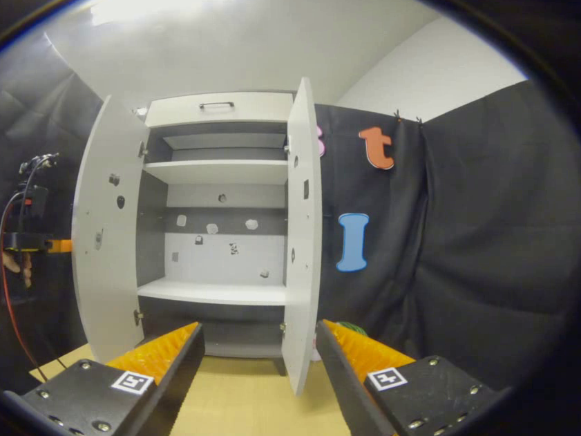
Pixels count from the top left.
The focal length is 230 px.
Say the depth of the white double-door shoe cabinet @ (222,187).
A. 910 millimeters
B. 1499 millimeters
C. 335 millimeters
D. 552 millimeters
A. 910 millimeters
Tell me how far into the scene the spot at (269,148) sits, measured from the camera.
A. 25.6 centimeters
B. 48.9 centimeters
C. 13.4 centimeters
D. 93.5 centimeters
D. 93.5 centimeters
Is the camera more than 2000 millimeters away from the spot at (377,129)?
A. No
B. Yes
A. No
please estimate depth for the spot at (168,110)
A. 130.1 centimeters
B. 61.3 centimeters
B. 61.3 centimeters
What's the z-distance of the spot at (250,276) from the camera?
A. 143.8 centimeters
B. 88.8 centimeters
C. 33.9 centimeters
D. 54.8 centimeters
B. 88.8 centimeters
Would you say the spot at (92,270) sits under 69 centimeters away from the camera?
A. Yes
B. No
A. Yes
